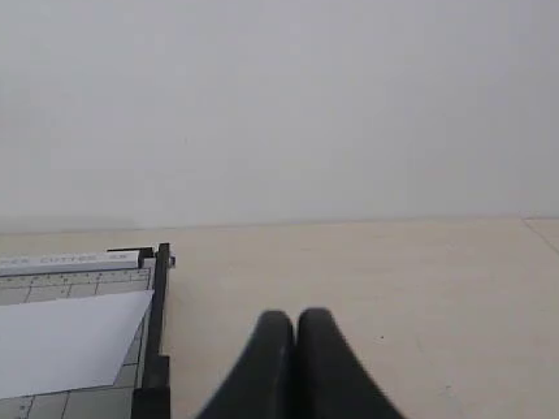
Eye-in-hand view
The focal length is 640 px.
> Give me the range from the camera to the blade at (154,354). Reply in plain English.
The blade at (154,354) is at a depth of 440 mm.
> Give me the range from the camera to the paper at (16,345). Reply in plain English.
The paper at (16,345) is at a depth of 449 mm.
> Give me the range from the camera to the surface at (393,264). Reply in plain English.
The surface at (393,264) is at a depth of 642 mm.
> Give me the range from the camera to the surface at (103,242). Reply in plain English.
The surface at (103,242) is at a depth of 677 mm.
> Give me the range from the camera to the surface at (13,322). Reply in plain English.
The surface at (13,322) is at a depth of 475 mm.
> Give me the range from the camera to the surface at (546,122). Reply in plain English.
The surface at (546,122) is at a depth of 693 mm.
> How far is the surface at (341,167) from where the picture was taken? Reply in plain English.
The range from the camera to the surface at (341,167) is 695 mm.
